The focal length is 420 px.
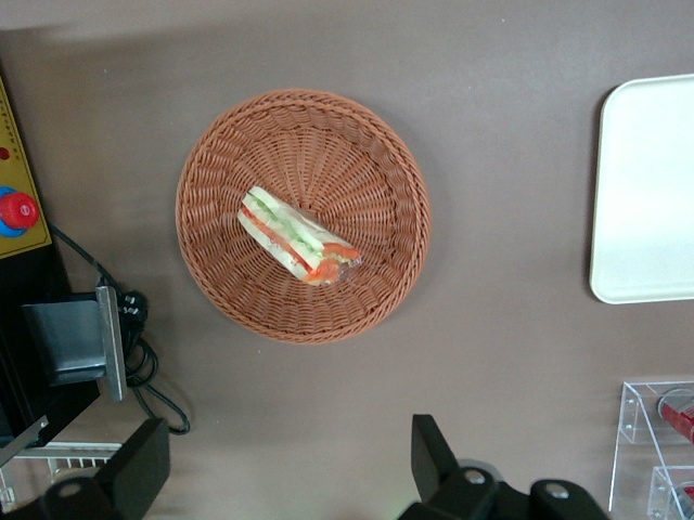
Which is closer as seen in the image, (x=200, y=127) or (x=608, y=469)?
(x=200, y=127)

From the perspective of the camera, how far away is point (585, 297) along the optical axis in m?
0.526

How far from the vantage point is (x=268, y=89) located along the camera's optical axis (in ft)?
1.603

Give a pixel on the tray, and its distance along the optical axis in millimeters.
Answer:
(651,195), 490 millimeters

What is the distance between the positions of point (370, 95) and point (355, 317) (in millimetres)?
261

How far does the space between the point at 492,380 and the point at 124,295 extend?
1.576 ft

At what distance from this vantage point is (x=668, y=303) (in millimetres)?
519

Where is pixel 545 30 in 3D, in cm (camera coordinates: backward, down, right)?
(-45.5, -25.6, 21.4)

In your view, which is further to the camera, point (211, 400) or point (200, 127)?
point (211, 400)

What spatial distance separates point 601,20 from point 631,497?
0.623 m

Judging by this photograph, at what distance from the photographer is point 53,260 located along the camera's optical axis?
522 mm

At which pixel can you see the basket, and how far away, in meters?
(369,163), 0.488 meters

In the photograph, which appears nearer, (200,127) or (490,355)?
(200,127)

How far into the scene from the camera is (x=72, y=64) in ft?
1.603

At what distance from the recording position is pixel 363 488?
613mm

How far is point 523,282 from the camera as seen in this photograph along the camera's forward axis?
527 mm

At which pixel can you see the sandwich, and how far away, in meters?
(298, 237), 0.465 meters

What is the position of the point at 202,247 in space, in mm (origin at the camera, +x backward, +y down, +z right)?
(-499, -22, -176)

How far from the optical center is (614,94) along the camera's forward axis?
0.466 metres

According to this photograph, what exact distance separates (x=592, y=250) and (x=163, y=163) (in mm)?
535
